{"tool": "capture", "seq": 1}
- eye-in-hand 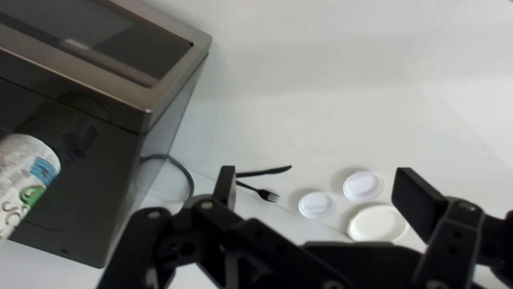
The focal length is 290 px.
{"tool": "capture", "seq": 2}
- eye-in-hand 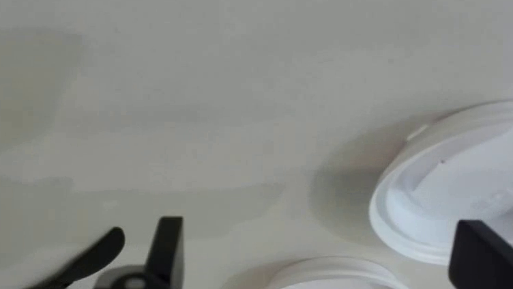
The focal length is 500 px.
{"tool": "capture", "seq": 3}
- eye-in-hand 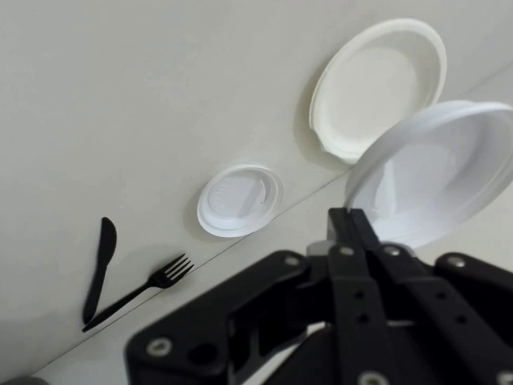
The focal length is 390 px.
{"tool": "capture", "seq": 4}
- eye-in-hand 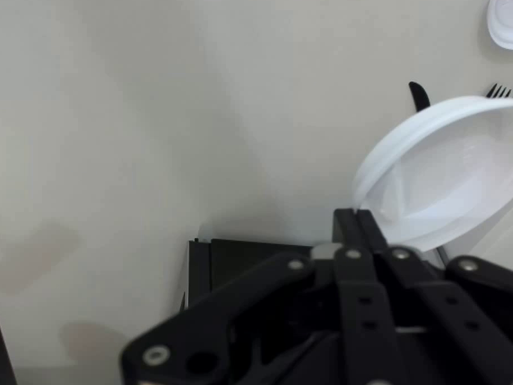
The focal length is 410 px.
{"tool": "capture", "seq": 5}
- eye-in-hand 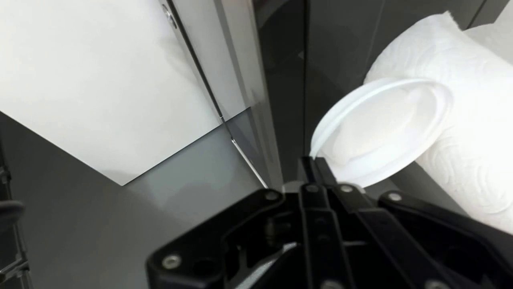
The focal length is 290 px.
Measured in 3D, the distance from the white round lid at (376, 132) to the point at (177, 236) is 539 mm.
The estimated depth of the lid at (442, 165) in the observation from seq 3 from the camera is 188 mm.
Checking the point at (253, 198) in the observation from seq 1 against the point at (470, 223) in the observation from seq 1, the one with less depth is the point at (470, 223) in the observation from seq 1.
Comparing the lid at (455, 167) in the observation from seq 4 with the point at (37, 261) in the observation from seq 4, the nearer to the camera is the lid at (455, 167) in the observation from seq 4.
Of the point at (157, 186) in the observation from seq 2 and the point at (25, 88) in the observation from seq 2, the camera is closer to the point at (25, 88) in the observation from seq 2.
